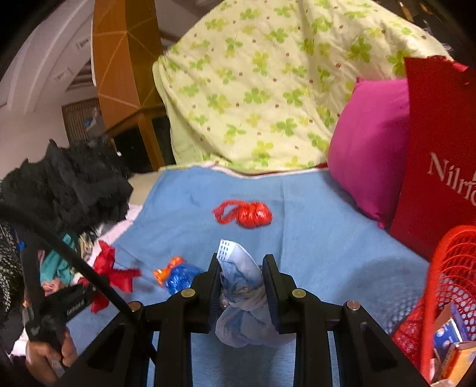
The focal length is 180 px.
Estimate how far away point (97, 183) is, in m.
0.559
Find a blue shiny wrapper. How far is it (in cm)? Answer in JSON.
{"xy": [179, 276], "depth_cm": 24.8}
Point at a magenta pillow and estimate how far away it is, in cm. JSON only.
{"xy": [369, 148], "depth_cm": 29.8}
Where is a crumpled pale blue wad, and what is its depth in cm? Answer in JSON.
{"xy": [240, 310], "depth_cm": 11.3}
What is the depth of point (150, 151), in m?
0.930
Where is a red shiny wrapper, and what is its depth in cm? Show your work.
Location: (246, 212)
Endpoints: (212, 211), (272, 216)
Size in pixels = sqrt((272 - 212)^2 + (216 - 211)^2) = 60 px
True size: about 13.9 cm
Depth = focal length * true size / size in pixels = 180 * 13.9 / 60 = 41.7 cm
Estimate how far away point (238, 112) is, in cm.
83.9
